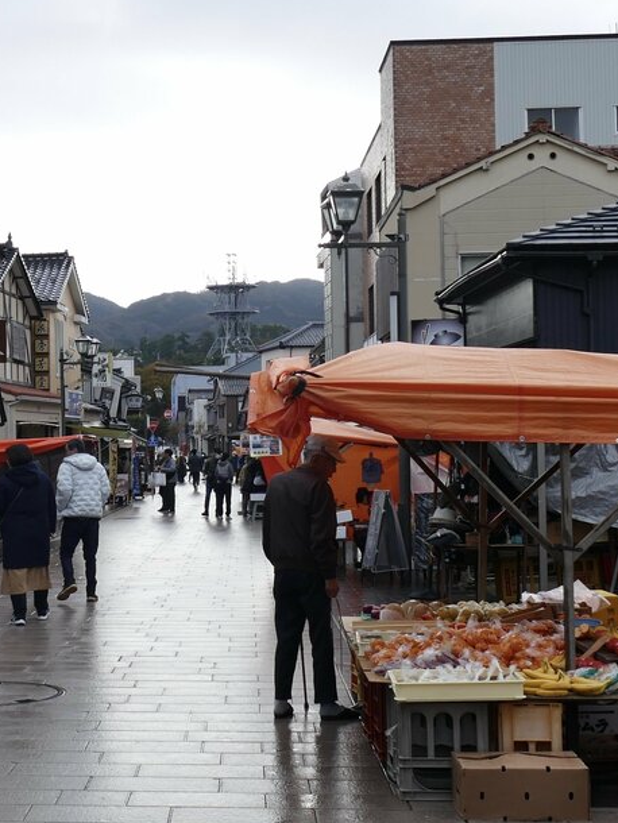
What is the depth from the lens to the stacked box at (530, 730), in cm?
659.0
